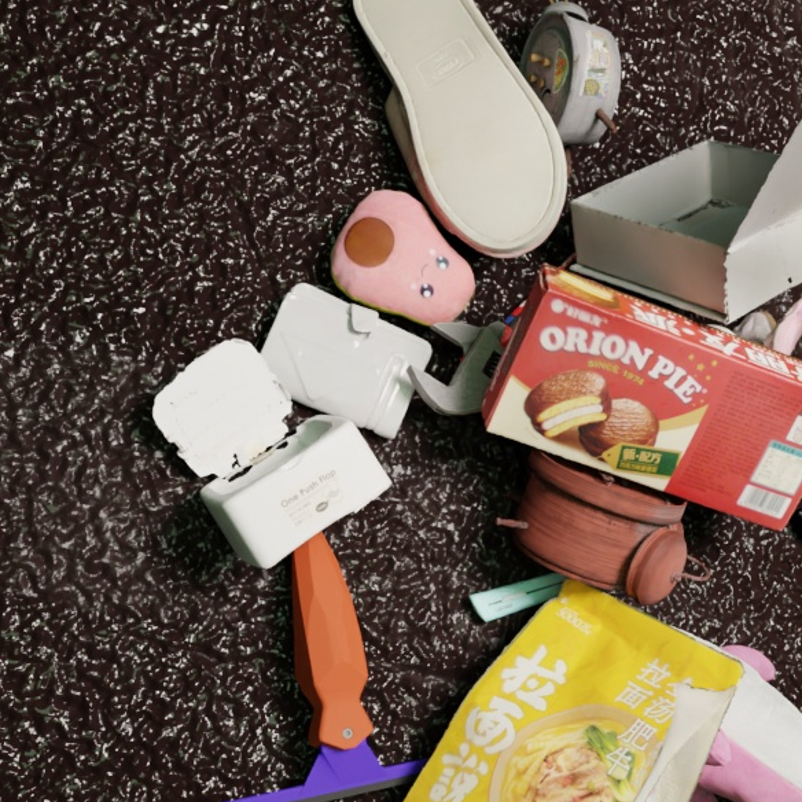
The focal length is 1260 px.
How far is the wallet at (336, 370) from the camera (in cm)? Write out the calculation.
Edges: (267, 333), (414, 393)
Physical size parallel to the image plane ≈ 11.6 cm
Size in pixels = √((414 - 267)² + (393 - 333)²) = 159 px
Depth = focal length · physical size / size in pixels = 1260 · 11.6 / 159 = 91.9 cm
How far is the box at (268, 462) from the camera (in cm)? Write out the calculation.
Edges: (205, 352), (324, 531)
Physical size parallel to the image plane ≈ 14.6 cm
Size in pixels = √((324 - 205)² + (531 - 352)²) = 215 px
Depth = focal length · physical size / size in pixels = 1260 · 14.6 / 215 = 85.6 cm
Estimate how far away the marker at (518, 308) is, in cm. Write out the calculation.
Edges: (571, 252), (482, 371)
Physical size parallel to the image plane ≈ 11.5 cm
Size in pixels = √((571 - 482)² + (371 - 252)²) = 149 px
Depth = focal length · physical size / size in pixels = 1260 · 11.5 / 149 = 97.2 cm
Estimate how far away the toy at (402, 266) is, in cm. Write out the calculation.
Edges: (344, 222), (468, 305)
Physical size parallel to the image plane ≈ 11.1 cm
Size in pixels = √((468 - 344)² + (305 - 222)²) = 149 px
Depth = focal length · physical size / size in pixels = 1260 · 11.1 / 149 = 93.9 cm
